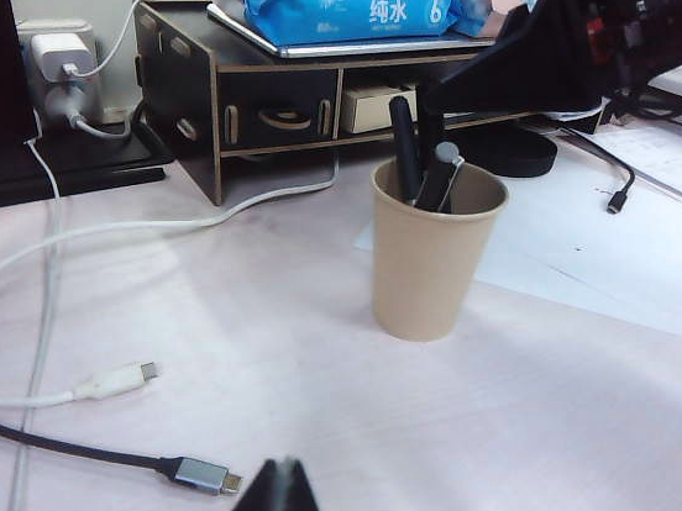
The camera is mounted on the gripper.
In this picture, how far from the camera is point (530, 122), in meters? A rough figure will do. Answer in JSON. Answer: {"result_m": 0.64}
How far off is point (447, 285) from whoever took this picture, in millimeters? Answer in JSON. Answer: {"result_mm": 308}
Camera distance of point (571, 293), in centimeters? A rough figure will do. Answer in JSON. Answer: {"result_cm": 39}
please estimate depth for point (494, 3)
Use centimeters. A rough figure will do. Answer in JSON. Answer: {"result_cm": 49}
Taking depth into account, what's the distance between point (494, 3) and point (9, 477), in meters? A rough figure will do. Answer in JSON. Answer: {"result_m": 0.48}
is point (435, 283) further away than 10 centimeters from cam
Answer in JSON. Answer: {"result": true}
